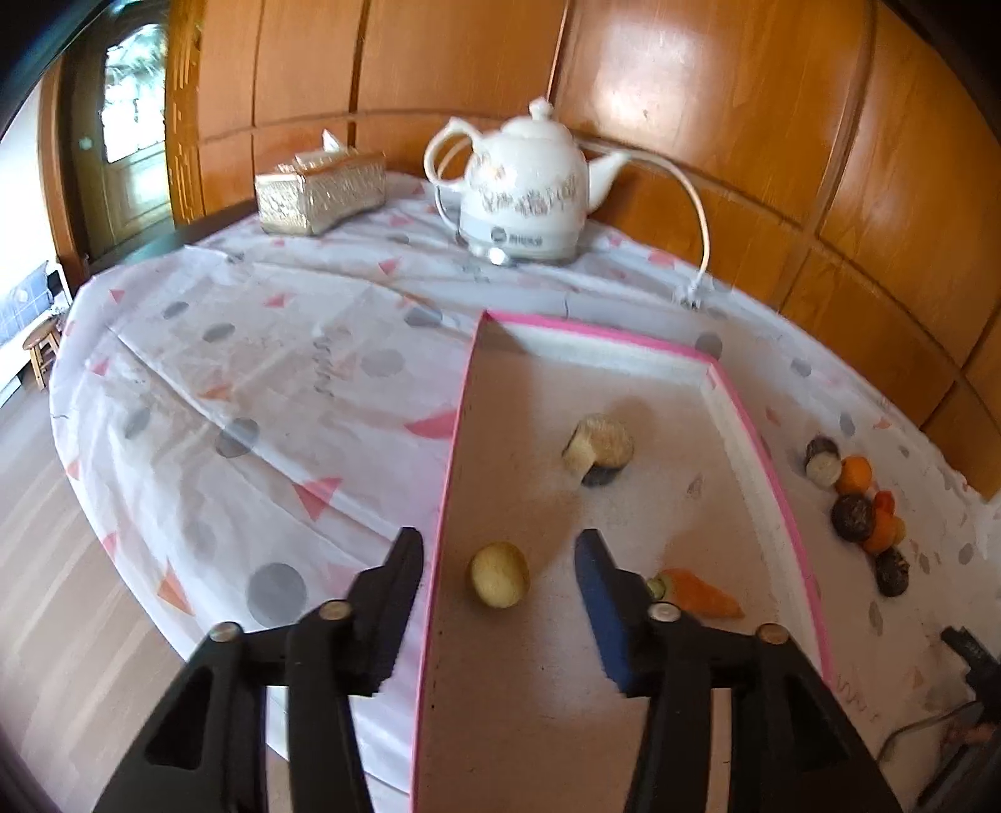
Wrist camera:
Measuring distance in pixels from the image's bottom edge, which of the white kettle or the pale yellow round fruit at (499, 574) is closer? The pale yellow round fruit.
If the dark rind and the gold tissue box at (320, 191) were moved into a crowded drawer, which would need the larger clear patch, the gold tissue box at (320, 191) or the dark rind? The gold tissue box.
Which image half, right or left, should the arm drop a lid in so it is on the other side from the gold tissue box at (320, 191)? Right.
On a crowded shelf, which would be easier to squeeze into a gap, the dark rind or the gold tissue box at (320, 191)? The dark rind.
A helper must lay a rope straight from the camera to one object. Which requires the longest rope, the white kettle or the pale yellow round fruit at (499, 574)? The white kettle.
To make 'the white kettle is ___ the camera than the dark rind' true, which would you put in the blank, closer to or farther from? Farther from.
